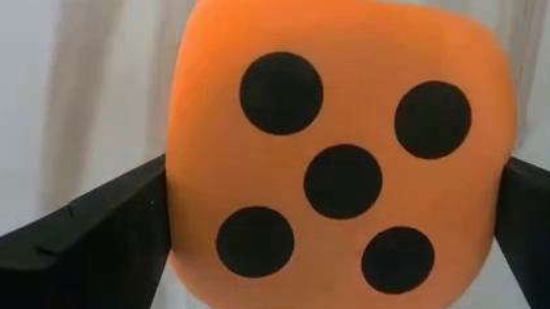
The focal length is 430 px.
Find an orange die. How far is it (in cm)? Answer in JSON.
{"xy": [342, 124], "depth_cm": 9.0}
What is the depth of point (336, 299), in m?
0.097
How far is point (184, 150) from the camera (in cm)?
8.9
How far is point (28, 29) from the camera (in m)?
0.189
